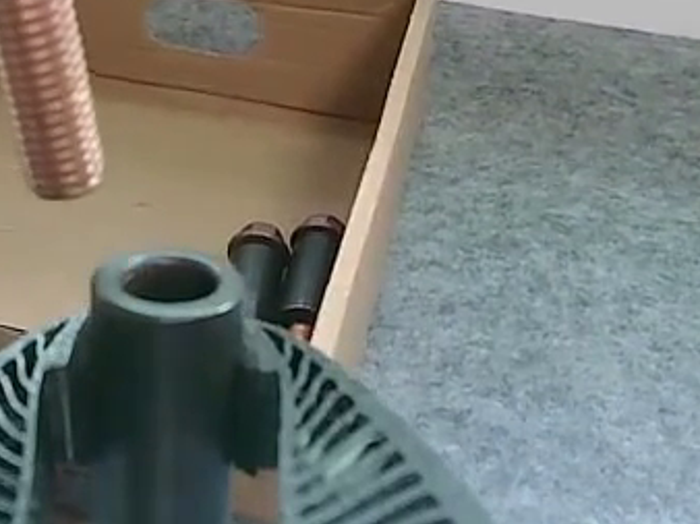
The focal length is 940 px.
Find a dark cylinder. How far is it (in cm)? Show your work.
Pixel: (158, 353)
Edge pixels: (78, 399), (229, 412)
Size in the image = √((229 - 78)² + (412 - 399)²) = 152 px
True size ≈ 1.8 cm
Distance from the camera = focal length · true size / size in the image = 940 · 1.8 / 152 = 11.1 cm
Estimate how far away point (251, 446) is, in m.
0.12
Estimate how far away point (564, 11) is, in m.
0.43
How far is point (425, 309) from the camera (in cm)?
30.0
